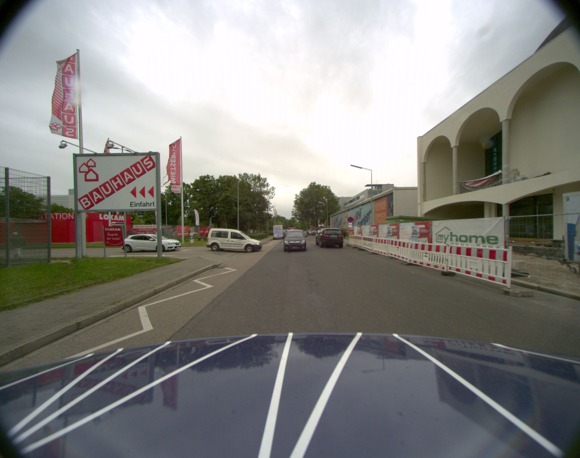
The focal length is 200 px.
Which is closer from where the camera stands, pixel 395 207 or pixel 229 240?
pixel 229 240

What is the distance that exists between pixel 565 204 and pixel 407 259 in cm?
479

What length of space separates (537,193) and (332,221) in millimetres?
64105

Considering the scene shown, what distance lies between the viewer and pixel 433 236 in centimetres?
1010

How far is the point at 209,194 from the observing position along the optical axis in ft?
224

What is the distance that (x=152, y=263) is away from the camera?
9.89 m

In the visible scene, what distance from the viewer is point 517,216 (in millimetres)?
16188

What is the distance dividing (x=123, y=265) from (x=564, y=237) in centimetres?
1616

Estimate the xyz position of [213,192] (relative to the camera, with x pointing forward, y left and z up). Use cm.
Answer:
(7827, 2983, 1503)

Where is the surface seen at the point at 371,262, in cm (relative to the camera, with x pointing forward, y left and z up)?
(1058, -419, -160)

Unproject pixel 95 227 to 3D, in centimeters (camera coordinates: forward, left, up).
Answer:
(2406, 2306, 50)

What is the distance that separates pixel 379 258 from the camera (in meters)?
12.4

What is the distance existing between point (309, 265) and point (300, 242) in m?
5.55

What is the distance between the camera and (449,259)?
22.8 feet

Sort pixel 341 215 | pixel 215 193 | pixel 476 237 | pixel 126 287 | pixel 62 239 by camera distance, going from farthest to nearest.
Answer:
pixel 215 193, pixel 341 215, pixel 62 239, pixel 476 237, pixel 126 287

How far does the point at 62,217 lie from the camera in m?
23.4

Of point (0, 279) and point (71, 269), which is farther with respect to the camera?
point (71, 269)

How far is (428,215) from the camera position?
2235cm

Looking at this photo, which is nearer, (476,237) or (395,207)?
(476,237)

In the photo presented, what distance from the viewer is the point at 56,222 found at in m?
23.4

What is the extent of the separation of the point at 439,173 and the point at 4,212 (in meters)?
31.4

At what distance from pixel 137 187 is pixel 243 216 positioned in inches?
1556

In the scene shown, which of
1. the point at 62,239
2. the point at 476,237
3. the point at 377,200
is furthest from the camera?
the point at 377,200
